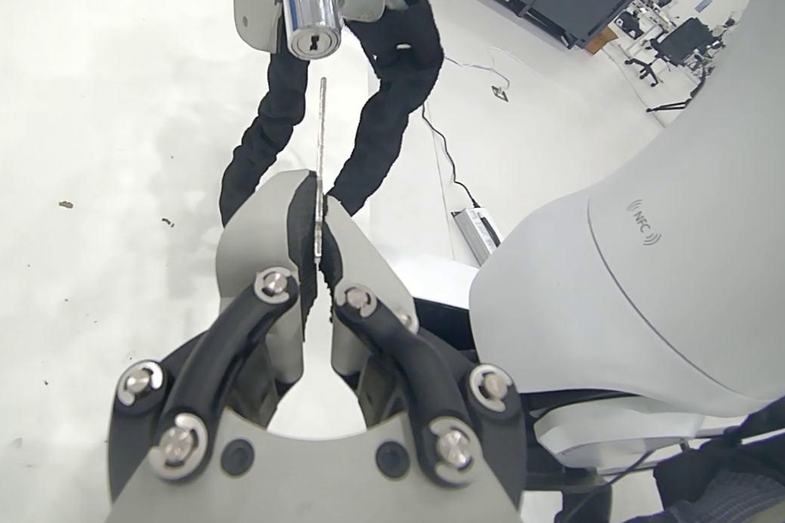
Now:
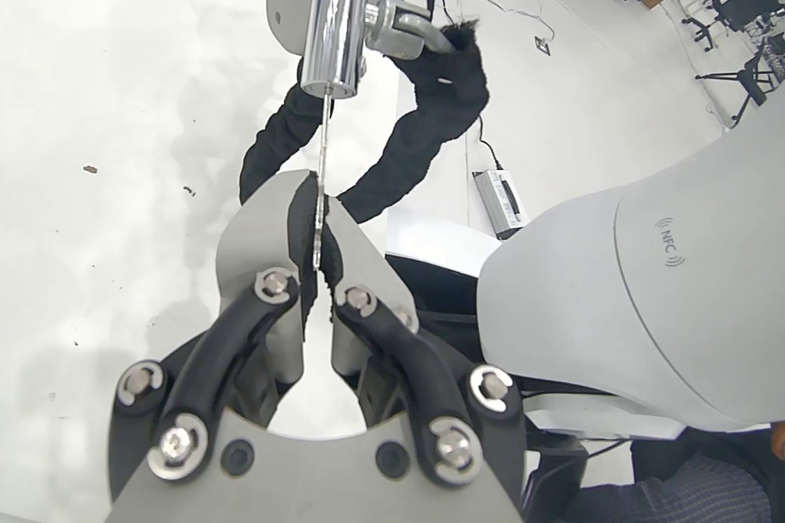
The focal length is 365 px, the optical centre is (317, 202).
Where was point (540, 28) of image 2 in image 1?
[496, 78]
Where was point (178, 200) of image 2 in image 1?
[157, 231]
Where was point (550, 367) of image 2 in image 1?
[554, 374]
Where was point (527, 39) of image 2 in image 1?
[484, 88]
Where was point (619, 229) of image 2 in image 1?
[593, 221]
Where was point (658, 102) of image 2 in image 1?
[615, 135]
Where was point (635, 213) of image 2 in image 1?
[605, 204]
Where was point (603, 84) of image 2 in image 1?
[561, 123]
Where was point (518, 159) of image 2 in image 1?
[494, 195]
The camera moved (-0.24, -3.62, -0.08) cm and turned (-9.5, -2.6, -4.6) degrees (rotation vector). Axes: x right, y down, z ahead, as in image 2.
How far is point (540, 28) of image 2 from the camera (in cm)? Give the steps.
In image 1: (496, 78)
Lens distortion: too large to triangulate
Estimated depth ≈ 239.4 cm
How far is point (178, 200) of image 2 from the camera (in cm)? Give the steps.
In image 1: (157, 231)
Lens distortion: small
Corrected for the turn = (157, 231) rotated by (9.5, 2.6, 4.6) degrees = (177, 158)
Parallax in y = 158 - 200 = -42 px
Pixels from centre = 158 - 202 = -44 px
Depth = (focal length * move down - pixels from centre * move ahead) / parallax = (365 * (-3.62) - (-44) * (-0.08)) / (-42) = (-1321.3 - 3.52) / (-42) = -1324.82 / (-42) = 31.5 cm
